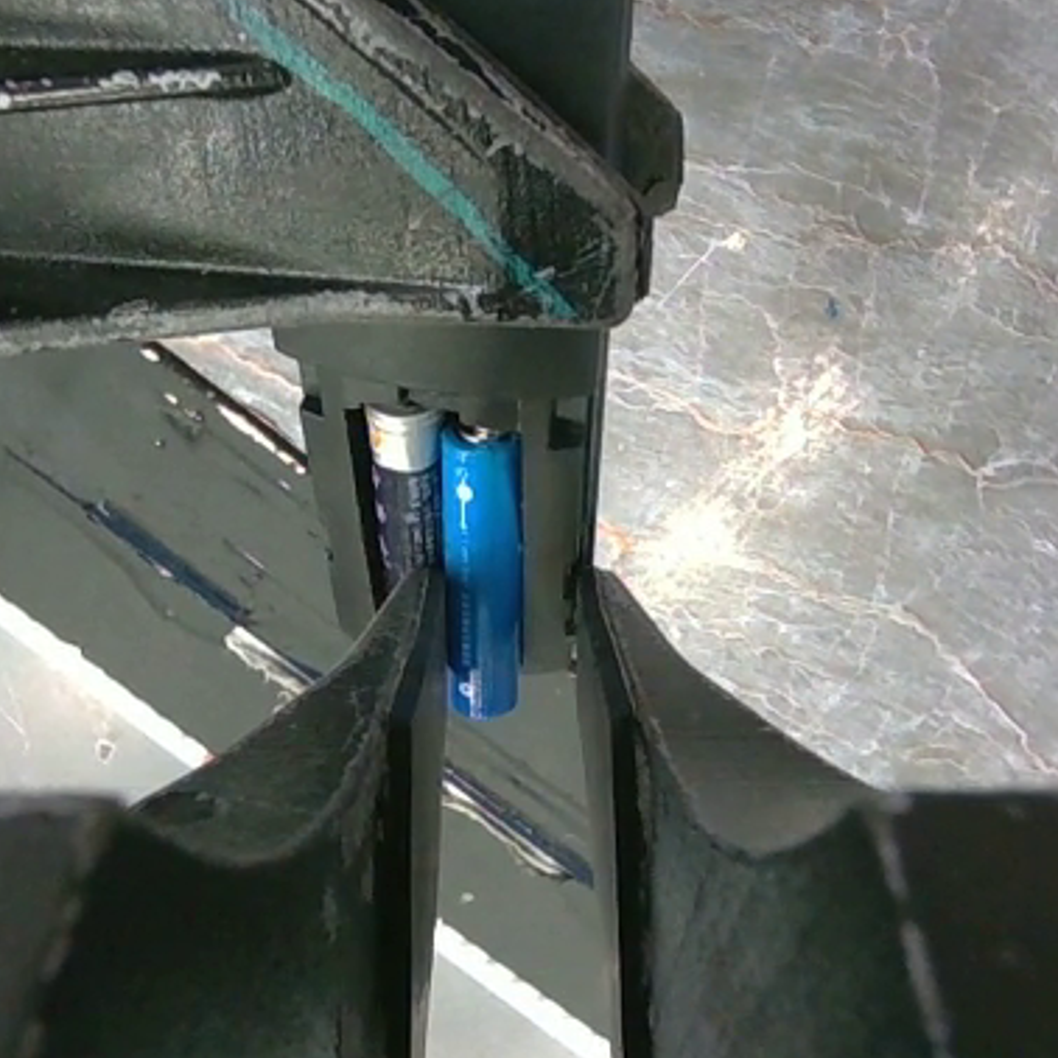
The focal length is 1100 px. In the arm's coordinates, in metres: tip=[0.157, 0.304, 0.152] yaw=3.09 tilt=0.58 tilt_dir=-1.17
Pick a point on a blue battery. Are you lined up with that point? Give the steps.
Blue battery: pixel (485, 566)
Spot straight below the gripper: (510, 589)
Error right in the image ≈ 0.000 m
Error up in the image ≈ 0.009 m
Image right, in the arm's axes = (cos(yaw), sin(yaw)) = (cos(3.09), sin(3.09)) = (-0.999, 0.052)
Image up, in the arm's axes = (-sin(yaw), cos(yaw)) = (-0.052, -0.999)
Move = error right * image right + error up * image up = 0.000 * (-0.999, 0.052) + 0.009 * (-0.052, -0.999) = (0.000, -0.009) m
Target = tip + move = (0.157, 0.304) + (0.000, -0.009) = (0.157, 0.295) m
Distance to move = sqrt(0.000^2 + (-0.009)^2) = 0.009 m
Lined up (within 0.02 m)? 0.009 < 0.02, so yes
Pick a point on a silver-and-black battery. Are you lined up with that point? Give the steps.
Silver-and-black battery: pixel (404, 432)
Spot straight below the gripper: (510, 589)
Error right in the image ≈ -0.008 m
Error up in the image ≈ 0.028 m
Image right, in the arm's axes = (cos(yaw), sin(yaw)) = (cos(3.09), sin(3.09)) = (-0.999, 0.052)
Image up, in the arm's axes = (-sin(yaw), cos(yaw)) = (-0.052, -0.999)
Move = error right * image right + error up * image up = -0.008 * (-0.999, 0.052) + 0.028 * (-0.052, -0.999) = (0.007, -0.028) m
Target = tip + move = (0.157, 0.304) + (0.007, -0.028) = (0.164, 0.276) m
Distance to move = sqrt(0.007^2 + (-0.028)^2) = 0.029 m
Lined up (within 0.02 m)? 0.029 >= 0.02, so no
